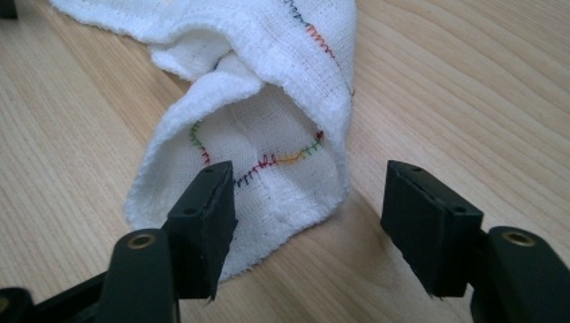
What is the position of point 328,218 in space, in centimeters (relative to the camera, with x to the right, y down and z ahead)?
(1.7, 2.2, 11.0)

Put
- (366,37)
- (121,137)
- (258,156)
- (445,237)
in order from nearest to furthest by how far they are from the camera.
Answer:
1. (445,237)
2. (258,156)
3. (121,137)
4. (366,37)

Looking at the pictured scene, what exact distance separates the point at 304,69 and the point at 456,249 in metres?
0.06

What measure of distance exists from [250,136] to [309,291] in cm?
5.7

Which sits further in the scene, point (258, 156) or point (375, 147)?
point (375, 147)

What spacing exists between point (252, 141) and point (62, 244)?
7.8 centimetres

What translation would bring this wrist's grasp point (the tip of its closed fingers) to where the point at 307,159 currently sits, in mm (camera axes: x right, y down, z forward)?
(-1, -7, -15)

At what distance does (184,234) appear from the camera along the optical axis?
62 mm

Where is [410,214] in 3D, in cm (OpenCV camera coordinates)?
(3.4, 1.4, 7.8)

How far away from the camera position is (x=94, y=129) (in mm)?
123

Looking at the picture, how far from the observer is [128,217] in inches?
3.78

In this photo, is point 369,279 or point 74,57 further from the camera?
point 74,57

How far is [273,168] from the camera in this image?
0.10 m

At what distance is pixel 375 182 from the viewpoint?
0.12m

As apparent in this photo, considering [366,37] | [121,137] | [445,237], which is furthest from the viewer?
[366,37]

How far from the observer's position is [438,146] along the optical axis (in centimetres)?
12.4

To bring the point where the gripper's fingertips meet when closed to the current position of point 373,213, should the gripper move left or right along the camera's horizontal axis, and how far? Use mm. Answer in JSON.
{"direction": "right", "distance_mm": 25}

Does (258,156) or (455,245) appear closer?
(455,245)

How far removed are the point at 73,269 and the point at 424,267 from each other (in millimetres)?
112

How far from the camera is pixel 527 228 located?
4.34 inches

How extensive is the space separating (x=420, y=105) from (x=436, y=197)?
0.248 ft

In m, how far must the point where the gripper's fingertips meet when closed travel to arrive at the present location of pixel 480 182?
0.07

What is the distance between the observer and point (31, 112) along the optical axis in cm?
12.6

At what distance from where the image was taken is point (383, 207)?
3.91 inches

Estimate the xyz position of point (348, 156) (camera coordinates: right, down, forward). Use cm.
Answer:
(2.7, -0.2, 12.1)

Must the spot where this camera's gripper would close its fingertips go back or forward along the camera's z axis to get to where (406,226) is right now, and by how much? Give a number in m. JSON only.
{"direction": "back", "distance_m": 0.033}

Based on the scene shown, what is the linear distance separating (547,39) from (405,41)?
7.5 cm
